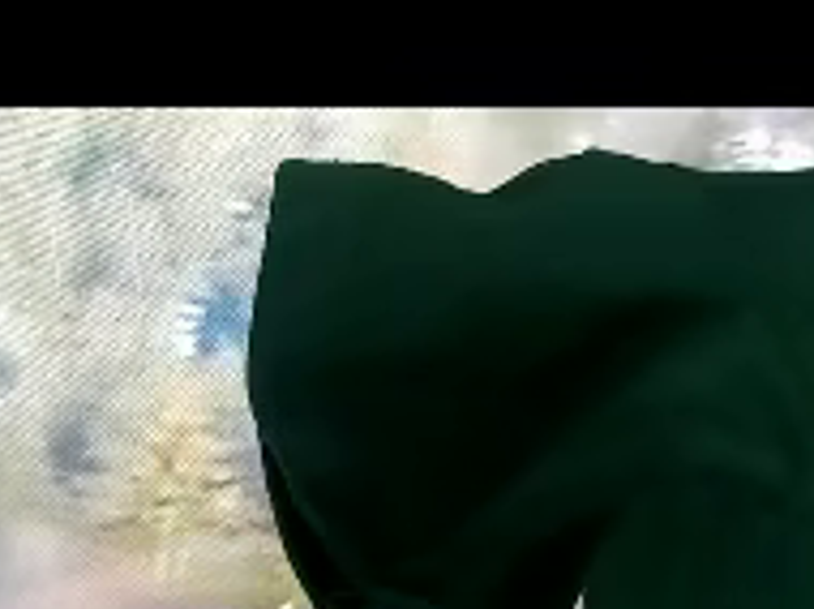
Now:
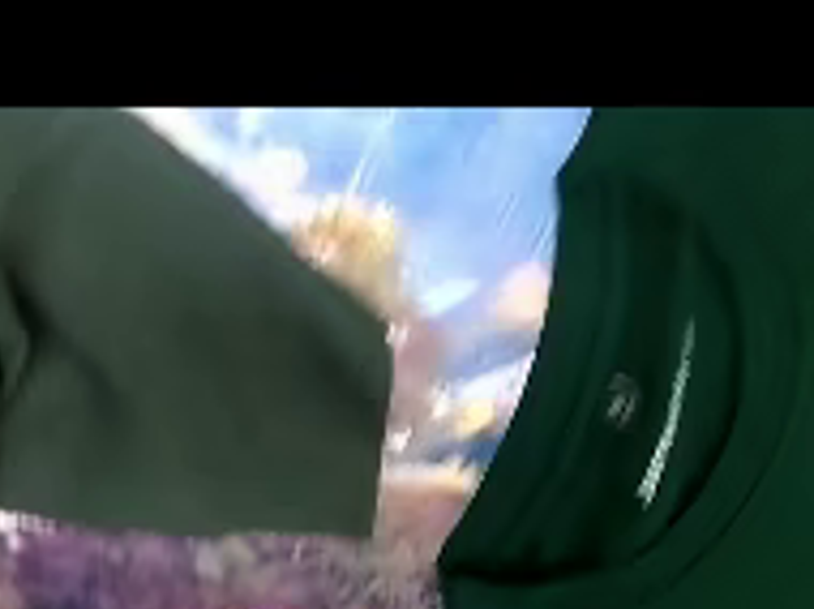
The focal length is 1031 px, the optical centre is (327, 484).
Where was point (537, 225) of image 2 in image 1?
out of view
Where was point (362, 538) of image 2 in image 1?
out of view
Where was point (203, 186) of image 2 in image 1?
out of view
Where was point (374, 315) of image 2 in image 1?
out of view
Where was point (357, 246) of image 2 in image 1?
out of view
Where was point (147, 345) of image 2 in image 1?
out of view
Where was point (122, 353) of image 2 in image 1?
out of view
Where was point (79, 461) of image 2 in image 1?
out of view
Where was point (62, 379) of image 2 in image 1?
out of view
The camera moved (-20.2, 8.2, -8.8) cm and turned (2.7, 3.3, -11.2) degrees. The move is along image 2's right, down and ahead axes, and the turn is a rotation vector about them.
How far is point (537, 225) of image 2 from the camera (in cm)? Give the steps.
Same point in image 1: out of view, so can't triangulate
Depth ~ 33.6 cm
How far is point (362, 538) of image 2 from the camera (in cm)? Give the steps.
Same point in image 1: out of view, so can't triangulate
Depth ~ 36.4 cm
